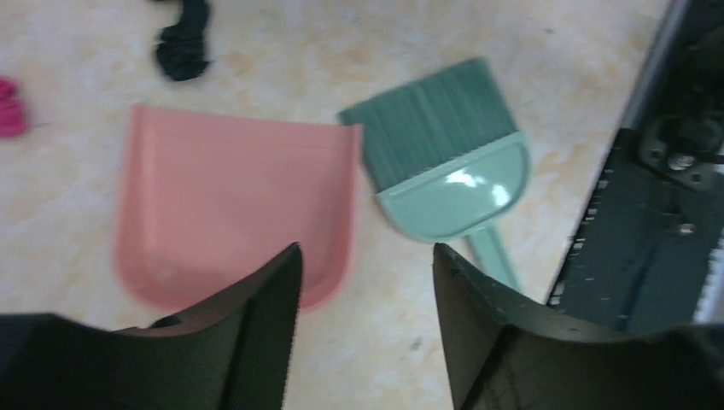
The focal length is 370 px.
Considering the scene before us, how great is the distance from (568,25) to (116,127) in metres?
0.341

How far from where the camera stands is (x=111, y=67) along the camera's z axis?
23.7cm

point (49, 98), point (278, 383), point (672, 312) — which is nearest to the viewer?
point (278, 383)

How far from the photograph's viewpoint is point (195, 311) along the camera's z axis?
81 millimetres

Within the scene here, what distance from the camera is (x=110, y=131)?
0.235 metres

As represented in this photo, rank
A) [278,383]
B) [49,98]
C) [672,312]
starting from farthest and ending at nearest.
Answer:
[672,312] > [49,98] > [278,383]

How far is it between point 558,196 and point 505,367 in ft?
0.816

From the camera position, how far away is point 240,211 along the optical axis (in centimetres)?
24.5

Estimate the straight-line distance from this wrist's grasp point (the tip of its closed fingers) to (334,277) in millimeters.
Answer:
95

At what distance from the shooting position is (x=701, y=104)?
0.292 meters

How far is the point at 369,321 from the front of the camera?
255mm

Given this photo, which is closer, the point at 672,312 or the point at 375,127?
the point at 375,127

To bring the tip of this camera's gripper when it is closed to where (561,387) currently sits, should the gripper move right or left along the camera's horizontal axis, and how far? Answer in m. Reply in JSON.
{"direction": "right", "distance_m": 0.028}

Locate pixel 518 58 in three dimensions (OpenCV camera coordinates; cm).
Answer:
(11.7, -11.4, 28.4)

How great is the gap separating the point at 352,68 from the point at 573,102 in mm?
177

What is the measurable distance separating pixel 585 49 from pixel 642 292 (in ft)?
0.650

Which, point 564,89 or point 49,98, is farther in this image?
point 564,89

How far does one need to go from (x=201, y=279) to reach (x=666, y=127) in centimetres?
36.7

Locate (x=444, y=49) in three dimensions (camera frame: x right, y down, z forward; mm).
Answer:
(57, -117, 275)

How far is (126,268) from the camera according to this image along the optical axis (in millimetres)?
214

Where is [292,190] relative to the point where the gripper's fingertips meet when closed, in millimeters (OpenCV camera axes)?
(-51, -30, 102)

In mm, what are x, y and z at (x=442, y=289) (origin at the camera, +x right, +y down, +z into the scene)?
(25, 29, 125)

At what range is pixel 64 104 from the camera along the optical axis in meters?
0.231

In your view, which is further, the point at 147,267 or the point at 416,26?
the point at 416,26

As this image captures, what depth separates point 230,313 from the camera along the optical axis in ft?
0.256

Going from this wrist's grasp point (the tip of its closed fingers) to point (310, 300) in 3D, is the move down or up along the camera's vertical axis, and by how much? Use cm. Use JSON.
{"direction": "down", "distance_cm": 4.2}

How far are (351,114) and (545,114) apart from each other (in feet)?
0.498
